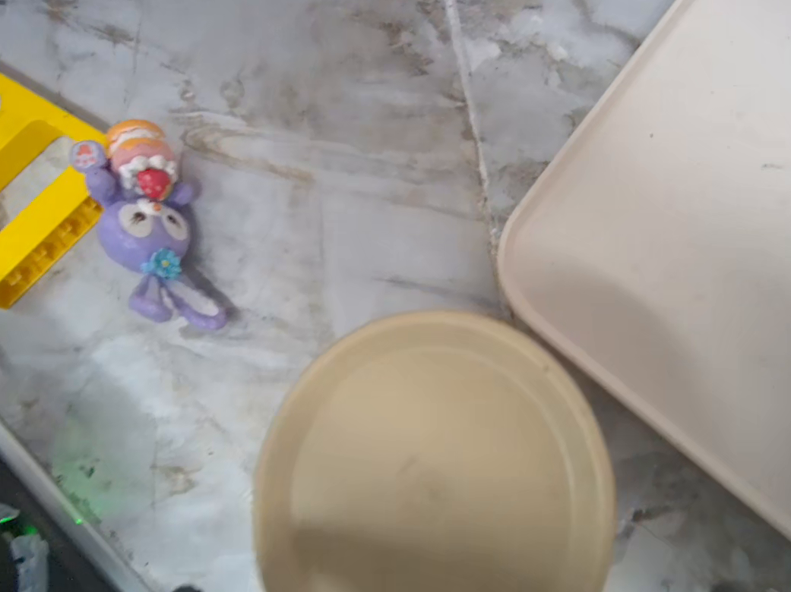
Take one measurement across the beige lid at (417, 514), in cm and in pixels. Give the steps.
Actual size ~ 7.7 cm
Endpoints: (254, 514), (614, 514)
Size in pixels = 614 - 254 = 360 px
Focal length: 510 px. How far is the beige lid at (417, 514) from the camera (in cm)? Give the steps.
Depth = focal length * actual size / size in pixels = 510 * 7.7 / 360 = 10.9 cm
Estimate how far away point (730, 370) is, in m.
0.21
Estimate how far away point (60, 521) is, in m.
0.23
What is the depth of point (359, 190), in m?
0.25
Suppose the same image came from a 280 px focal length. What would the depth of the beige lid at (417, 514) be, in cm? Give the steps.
Depth = focal length * actual size / size in pixels = 280 * 7.7 / 360 = 6.0 cm
